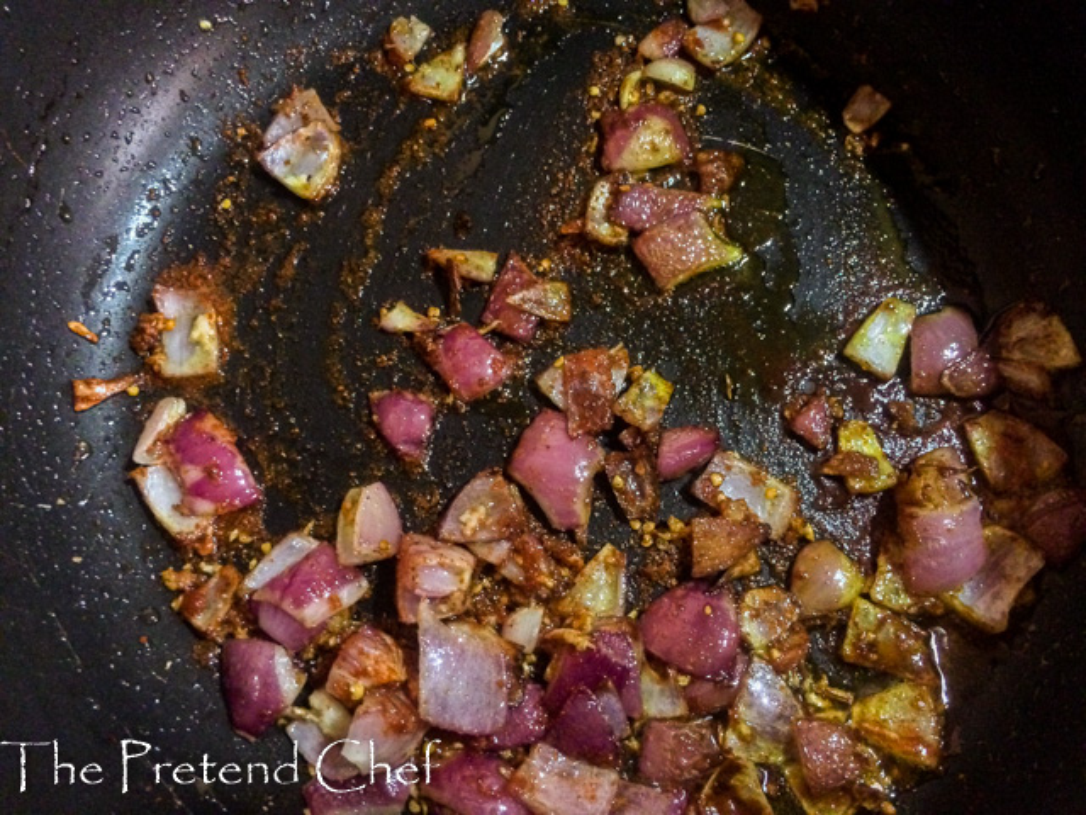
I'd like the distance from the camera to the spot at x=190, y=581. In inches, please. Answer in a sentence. The spot at x=190, y=581 has a depth from the camera of 9.7 in.
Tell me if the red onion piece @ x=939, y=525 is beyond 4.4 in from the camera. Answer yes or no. yes
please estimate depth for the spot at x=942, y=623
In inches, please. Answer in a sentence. The distance from the camera to the spot at x=942, y=623 is 9.7 in.
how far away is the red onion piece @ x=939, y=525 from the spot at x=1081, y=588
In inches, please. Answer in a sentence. The segment joining the spot at x=1081, y=588 and the red onion piece @ x=939, y=525 has a length of 1.2 in.
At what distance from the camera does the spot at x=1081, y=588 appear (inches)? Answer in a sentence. The camera sees the spot at x=1081, y=588 at a depth of 9.4 in.
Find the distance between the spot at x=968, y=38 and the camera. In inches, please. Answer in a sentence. The spot at x=968, y=38 sits 9.8 in from the camera.
